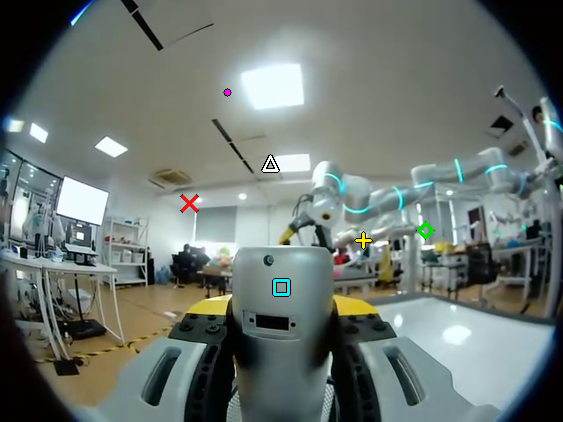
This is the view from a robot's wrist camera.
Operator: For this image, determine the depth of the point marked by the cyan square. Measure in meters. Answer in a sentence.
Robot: That's 0.07 m.
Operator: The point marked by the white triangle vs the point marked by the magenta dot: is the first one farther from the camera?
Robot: Yes
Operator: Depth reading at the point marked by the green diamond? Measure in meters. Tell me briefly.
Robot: Approximately 4.33 m.
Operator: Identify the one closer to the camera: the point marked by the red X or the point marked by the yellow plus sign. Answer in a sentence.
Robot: The point marked by the yellow plus sign is in front.
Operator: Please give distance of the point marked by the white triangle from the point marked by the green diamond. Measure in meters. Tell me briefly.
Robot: Just about 4.66 m.
